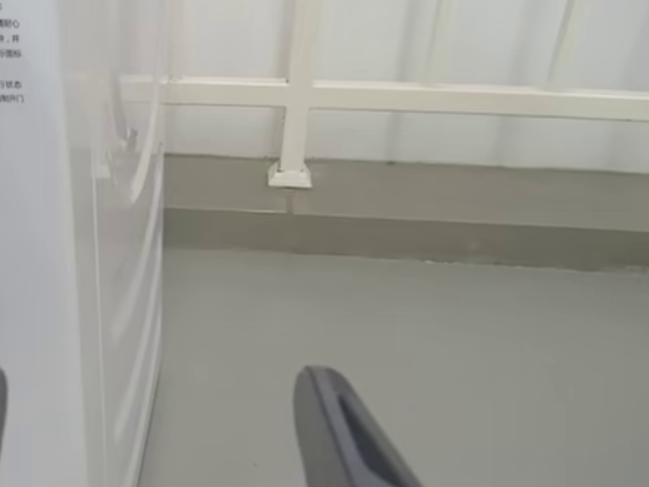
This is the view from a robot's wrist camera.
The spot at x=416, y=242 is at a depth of 4.4 feet.
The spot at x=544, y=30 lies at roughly 4.7 feet from the camera.
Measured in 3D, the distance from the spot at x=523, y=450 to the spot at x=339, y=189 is 2.1 feet.
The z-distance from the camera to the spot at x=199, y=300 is 3.8 feet.
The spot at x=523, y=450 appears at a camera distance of 3.0 feet.
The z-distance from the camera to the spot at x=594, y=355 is 3.7 feet.
